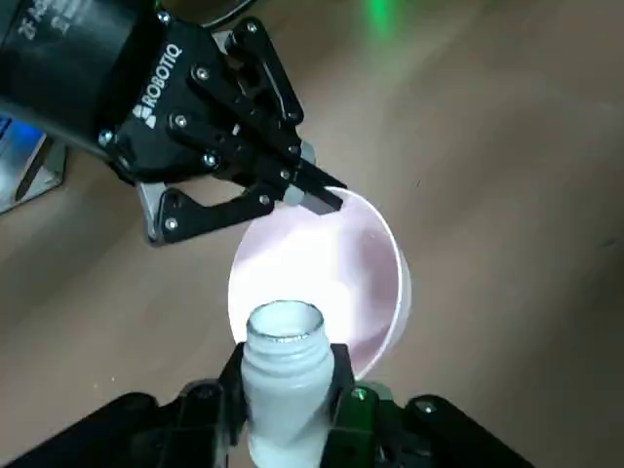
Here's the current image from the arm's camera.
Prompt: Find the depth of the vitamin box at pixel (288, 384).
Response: about 116 mm

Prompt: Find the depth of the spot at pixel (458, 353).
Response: about 364 mm

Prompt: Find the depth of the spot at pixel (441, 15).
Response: about 632 mm

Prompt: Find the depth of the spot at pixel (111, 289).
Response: about 543 mm

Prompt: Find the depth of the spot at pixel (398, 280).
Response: about 208 mm

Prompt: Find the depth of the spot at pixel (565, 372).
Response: about 330 mm

